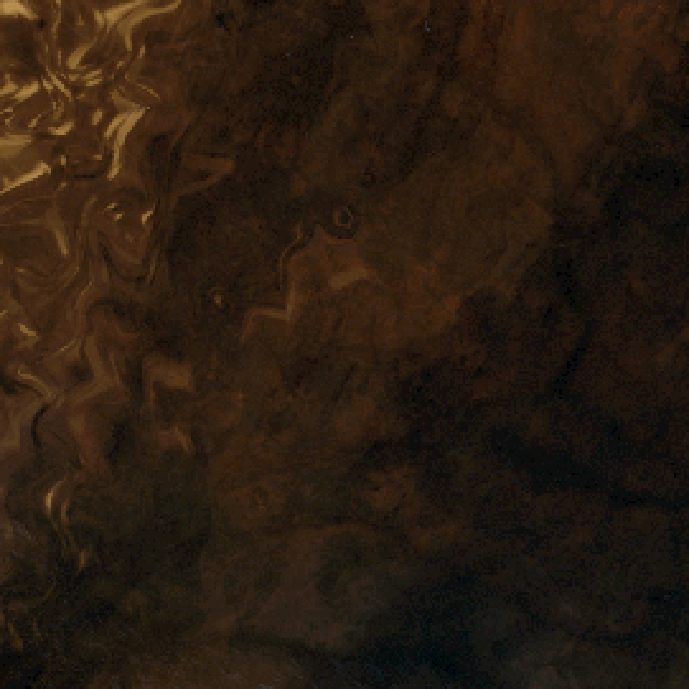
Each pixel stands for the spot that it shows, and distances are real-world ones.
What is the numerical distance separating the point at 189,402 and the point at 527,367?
2064mm

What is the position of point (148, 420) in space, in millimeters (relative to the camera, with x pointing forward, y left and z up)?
(4864, 1186, -444)

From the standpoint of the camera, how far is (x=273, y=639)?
535 cm

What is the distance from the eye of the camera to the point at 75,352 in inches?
200

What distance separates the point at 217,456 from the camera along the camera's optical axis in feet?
16.2

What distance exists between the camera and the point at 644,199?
474 cm

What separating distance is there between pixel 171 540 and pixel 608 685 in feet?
10.8

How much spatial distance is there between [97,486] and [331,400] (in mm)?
1514

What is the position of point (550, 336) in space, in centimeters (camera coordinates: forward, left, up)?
(501, -123, 6)

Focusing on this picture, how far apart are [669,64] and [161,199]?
2968 millimetres

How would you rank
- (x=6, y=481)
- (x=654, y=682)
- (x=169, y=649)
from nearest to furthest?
1. (x=169, y=649)
2. (x=6, y=481)
3. (x=654, y=682)

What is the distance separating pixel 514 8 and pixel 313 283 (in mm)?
1837

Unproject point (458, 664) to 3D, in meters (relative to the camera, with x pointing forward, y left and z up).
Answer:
(6.09, -0.79, -2.26)

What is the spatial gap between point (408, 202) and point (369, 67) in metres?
0.78

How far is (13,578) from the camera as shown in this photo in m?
4.59

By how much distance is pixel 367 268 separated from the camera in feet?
15.7

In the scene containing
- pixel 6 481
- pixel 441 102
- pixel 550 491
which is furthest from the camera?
pixel 550 491

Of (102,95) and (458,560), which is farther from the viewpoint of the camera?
(458,560)

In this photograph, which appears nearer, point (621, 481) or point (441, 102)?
point (441, 102)

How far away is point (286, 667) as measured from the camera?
520cm

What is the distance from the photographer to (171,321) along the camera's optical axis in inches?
188

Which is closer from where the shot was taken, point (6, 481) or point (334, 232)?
point (334, 232)

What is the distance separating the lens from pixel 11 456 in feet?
17.0
